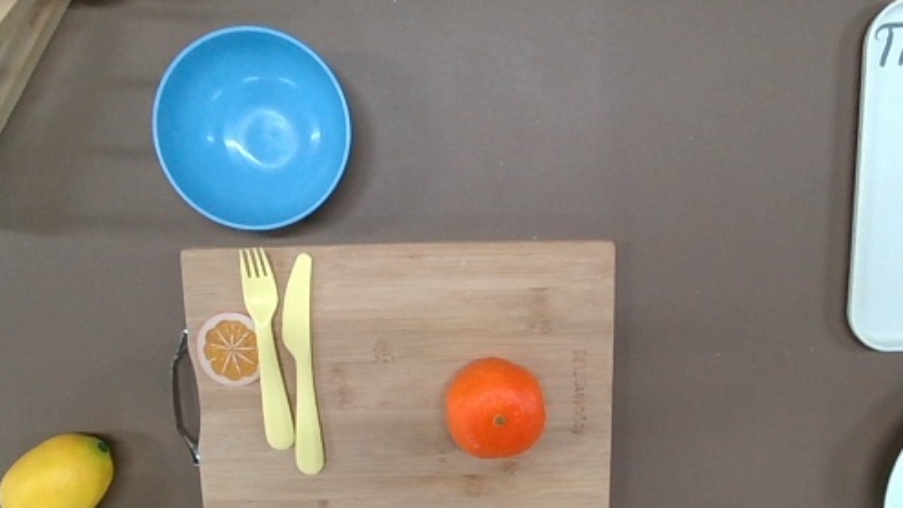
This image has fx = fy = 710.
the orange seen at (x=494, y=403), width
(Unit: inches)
2.8 in
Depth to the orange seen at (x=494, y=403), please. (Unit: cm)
49.5 cm
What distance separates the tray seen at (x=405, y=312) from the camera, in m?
0.541 m
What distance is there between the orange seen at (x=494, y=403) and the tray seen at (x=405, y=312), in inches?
4.1 in
